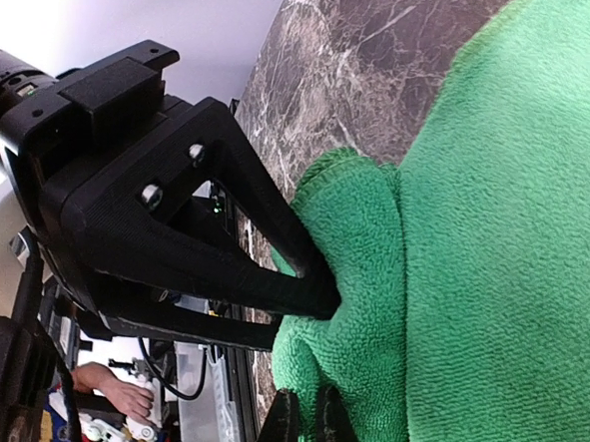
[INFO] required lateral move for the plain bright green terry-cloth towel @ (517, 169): Right.
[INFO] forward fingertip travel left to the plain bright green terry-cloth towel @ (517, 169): 0.009 meters.
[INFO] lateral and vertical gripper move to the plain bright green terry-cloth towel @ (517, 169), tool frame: Right 0.051 meters / up 0.070 meters.
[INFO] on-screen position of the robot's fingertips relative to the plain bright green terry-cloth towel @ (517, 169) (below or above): Below.
